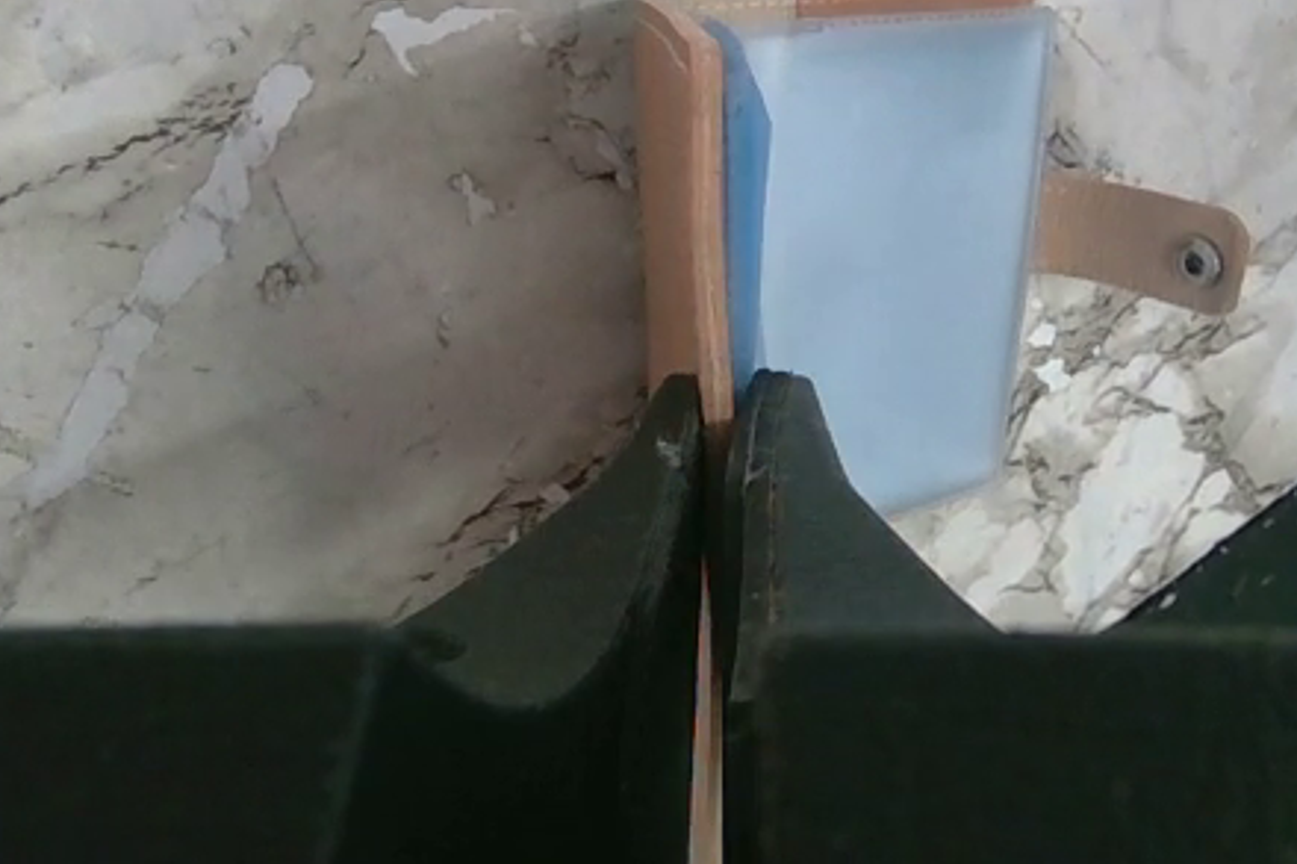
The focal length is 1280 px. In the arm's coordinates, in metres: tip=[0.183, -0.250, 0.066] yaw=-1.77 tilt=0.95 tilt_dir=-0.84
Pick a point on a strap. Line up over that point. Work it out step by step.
Strap: pixel (1133, 240)
Going straight down, the gripper lands at: (497, 318)
Gap right in the picture ~ 0.111 m
Gap up in the picture ~ 0.004 m
Picture right, in the arm's axes = (cos(yaw), sin(yaw)) = (cos(-1.77), sin(-1.77)) = (-0.198, -0.980)
Picture up, in the arm's axes = (-sin(yaw), cos(yaw)) = (0.980, -0.198)
Move = gap right * picture right + gap up * picture up = 0.111 * (-0.198, -0.980) + 0.004 * (0.980, -0.198) = (-0.018, -0.110) m
New position = tip + move = (0.183, -0.250) + (-0.018, -0.110) = (0.165, -0.360) m
Distance to move = sqrt((-0.018)**2 + (-0.110)**2) = 0.111 m
Lined up before moving (within 0.02 m)? 0.111 >= 0.02, so no
